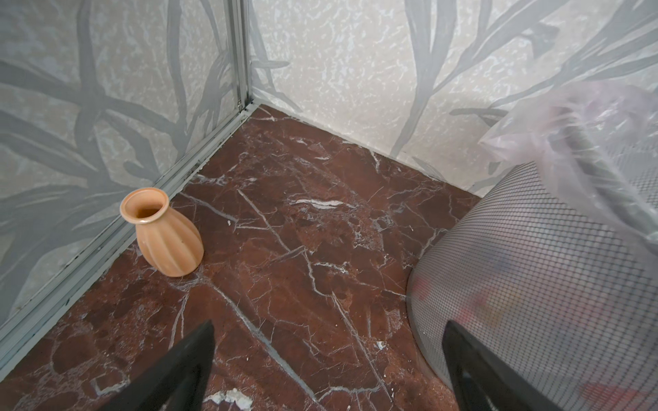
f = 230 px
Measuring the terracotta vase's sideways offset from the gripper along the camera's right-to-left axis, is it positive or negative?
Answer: Positive
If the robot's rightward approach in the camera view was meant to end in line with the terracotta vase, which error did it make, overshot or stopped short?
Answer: Overshot
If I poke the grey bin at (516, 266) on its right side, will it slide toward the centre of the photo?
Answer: Yes
